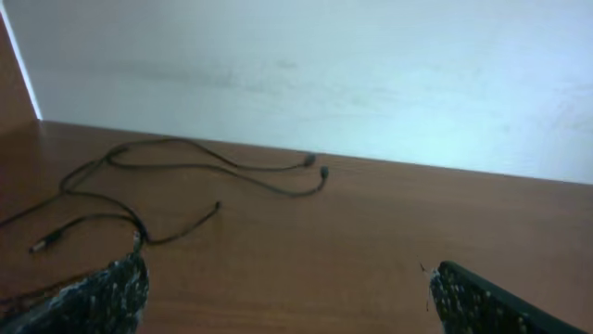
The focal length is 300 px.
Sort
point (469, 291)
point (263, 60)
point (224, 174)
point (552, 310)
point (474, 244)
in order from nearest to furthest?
point (469, 291) → point (552, 310) → point (474, 244) → point (224, 174) → point (263, 60)

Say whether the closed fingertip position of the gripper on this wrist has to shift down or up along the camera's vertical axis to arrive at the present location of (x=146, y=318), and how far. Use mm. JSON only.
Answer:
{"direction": "down", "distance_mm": 103}

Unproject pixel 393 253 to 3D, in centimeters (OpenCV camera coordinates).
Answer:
(12.2, 10.9, 38.1)

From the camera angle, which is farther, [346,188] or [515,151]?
[515,151]

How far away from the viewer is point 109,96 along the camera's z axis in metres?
0.614

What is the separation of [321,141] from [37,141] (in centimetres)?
53.7

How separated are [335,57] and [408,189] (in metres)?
0.275

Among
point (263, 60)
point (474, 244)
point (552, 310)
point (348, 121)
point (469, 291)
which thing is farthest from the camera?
point (348, 121)

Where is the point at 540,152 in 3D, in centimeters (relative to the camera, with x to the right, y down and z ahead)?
(50.2, -3.1, 61.4)

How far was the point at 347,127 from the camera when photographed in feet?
2.018

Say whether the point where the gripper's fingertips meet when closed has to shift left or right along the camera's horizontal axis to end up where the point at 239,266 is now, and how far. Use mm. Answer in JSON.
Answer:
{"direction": "left", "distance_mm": 64}

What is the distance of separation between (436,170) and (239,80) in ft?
1.445

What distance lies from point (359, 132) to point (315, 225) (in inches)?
10.81

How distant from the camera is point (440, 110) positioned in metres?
0.588

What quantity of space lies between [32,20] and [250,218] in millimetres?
569

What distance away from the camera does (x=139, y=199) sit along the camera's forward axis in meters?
0.425

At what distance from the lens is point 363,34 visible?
53.6 cm

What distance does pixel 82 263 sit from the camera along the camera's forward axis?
0.316 m

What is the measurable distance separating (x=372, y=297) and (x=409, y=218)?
0.176m

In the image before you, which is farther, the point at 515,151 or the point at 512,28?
the point at 515,151

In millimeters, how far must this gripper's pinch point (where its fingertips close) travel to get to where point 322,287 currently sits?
247

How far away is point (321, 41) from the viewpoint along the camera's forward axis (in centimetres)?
54.5

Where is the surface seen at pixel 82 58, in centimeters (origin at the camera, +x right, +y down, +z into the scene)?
(-42.0, -21.3, 58.3)

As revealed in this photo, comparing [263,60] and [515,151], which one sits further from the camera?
[515,151]

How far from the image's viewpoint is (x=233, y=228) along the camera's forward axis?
0.392m

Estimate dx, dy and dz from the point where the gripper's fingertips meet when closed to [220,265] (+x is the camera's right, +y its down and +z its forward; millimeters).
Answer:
(-84, 75, 238)

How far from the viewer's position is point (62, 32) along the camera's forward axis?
22.16 inches
